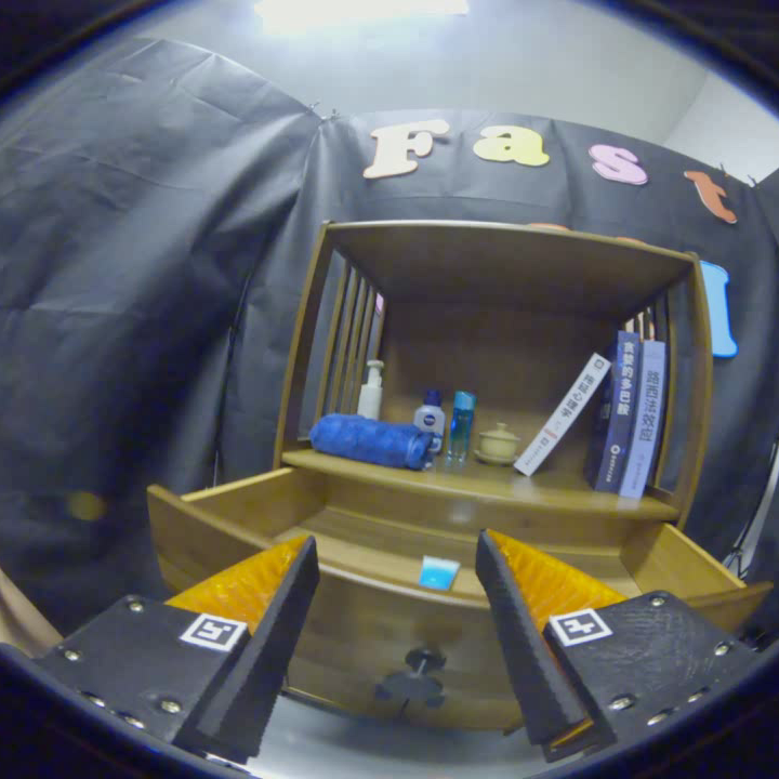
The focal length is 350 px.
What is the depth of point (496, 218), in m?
0.771
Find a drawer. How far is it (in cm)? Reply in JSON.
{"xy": [375, 523], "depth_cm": 52.2}
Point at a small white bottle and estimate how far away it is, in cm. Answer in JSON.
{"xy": [371, 393], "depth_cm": 67.4}
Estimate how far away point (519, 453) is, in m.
0.685
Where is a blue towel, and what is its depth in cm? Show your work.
Position in the image: (352, 436)
Edge pixels: (310, 431), (428, 450)
Span in the image = sqrt((428 - 310)^2 + (450 - 431)^2) = 120 px
True span: about 16.7 cm
Distance from the camera = focal length * true span / span in the image = 350 * 16.7 / 120 = 48.7 cm
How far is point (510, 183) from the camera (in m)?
0.781
